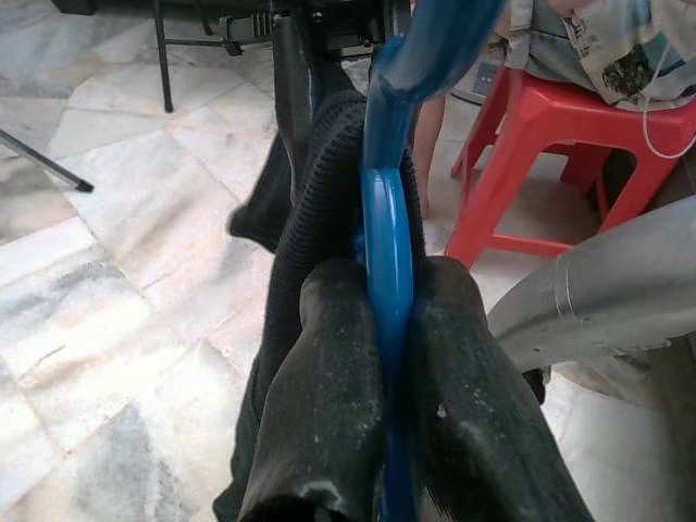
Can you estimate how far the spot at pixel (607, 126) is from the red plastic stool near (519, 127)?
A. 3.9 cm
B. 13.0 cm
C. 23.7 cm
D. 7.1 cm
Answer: B. 13.0 cm
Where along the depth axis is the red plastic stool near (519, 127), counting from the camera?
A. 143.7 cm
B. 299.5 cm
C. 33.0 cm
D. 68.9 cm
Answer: D. 68.9 cm
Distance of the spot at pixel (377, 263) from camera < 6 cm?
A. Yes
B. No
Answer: B. No
